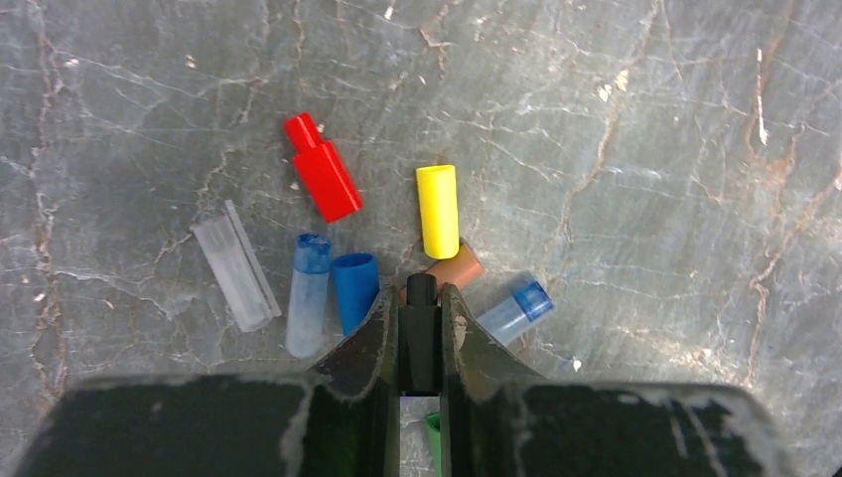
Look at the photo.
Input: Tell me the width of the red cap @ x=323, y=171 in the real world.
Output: approx. 1.3cm
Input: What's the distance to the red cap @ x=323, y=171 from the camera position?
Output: approx. 13.2cm
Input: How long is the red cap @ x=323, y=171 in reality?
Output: approx. 3.3cm
